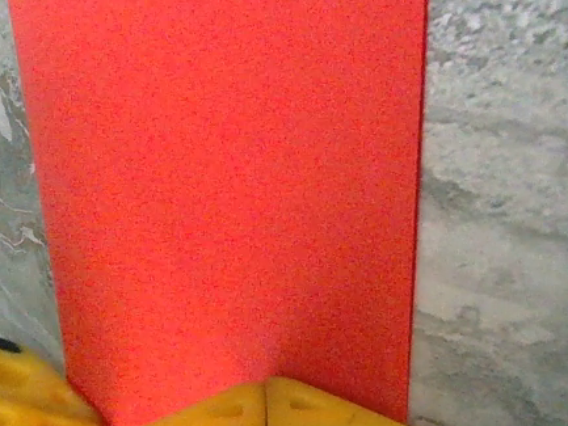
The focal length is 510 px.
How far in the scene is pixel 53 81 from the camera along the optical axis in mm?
116

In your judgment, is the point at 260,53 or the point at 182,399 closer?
the point at 260,53

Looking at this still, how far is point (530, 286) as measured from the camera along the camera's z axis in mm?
64

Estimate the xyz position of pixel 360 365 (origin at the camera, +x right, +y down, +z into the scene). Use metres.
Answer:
(0.012, 0.024, 0.082)

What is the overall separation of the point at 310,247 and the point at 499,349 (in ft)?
0.101

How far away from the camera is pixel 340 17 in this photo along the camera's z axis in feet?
0.233

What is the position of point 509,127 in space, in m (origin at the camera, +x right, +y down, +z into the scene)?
(0.027, -0.010, 0.061)

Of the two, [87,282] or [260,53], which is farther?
[87,282]

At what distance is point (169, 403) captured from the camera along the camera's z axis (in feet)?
0.377

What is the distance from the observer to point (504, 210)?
0.209ft

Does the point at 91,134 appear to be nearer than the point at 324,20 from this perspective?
No

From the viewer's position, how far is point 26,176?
134 mm

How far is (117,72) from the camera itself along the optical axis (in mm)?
102

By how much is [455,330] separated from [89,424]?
0.319 ft

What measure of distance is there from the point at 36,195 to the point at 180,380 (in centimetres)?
6.3

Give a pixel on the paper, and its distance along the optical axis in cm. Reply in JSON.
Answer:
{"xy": [221, 134], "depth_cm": 8.9}

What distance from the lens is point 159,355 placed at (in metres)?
0.114

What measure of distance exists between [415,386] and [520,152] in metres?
0.037
